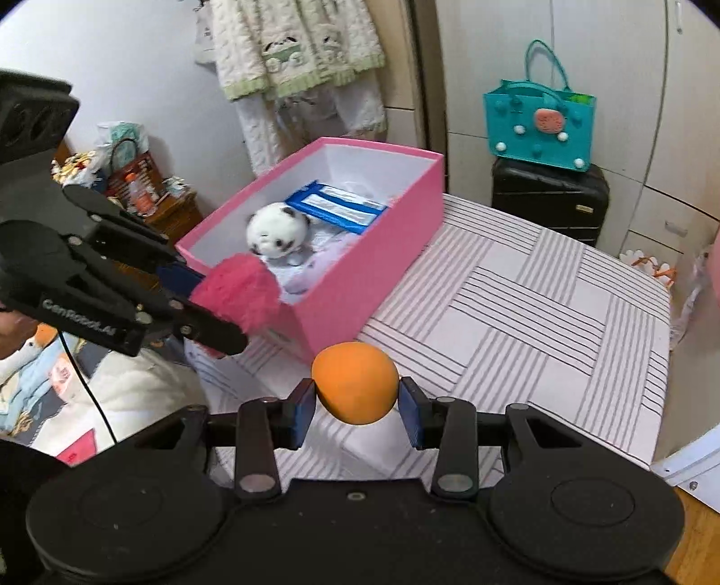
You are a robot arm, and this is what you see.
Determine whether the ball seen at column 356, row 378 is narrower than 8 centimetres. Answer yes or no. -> yes
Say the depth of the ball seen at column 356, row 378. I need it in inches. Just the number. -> 5.4
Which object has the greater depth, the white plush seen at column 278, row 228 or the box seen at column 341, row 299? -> white plush
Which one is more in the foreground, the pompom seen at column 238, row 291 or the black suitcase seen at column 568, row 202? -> pompom
